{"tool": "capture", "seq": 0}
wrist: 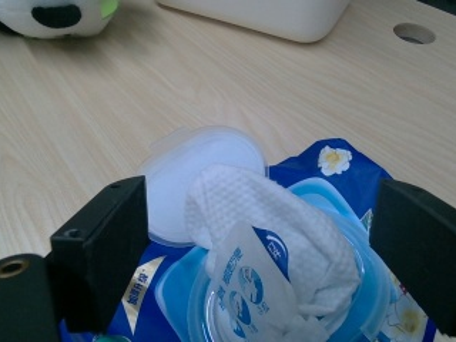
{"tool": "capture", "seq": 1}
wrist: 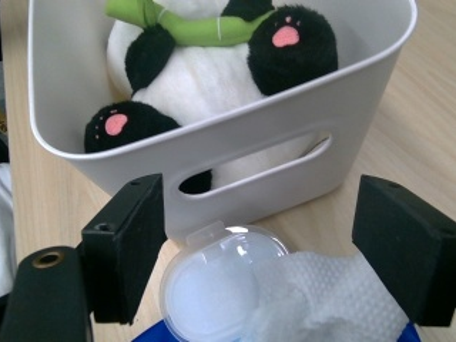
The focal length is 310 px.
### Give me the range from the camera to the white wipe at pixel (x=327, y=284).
159 mm.

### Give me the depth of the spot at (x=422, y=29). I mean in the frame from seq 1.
326 mm.

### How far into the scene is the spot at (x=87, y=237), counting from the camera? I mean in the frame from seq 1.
65 mm.

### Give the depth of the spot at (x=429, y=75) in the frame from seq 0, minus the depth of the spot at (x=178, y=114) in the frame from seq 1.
134 mm.

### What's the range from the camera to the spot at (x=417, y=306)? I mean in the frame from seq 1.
70 mm.

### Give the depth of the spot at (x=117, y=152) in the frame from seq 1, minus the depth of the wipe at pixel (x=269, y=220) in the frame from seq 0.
-30 mm.

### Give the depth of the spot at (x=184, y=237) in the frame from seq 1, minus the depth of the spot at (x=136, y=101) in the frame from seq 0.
-77 mm.

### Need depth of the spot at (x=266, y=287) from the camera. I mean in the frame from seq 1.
175 mm.

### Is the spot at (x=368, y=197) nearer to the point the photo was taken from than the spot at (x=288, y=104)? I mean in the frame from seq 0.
Yep.

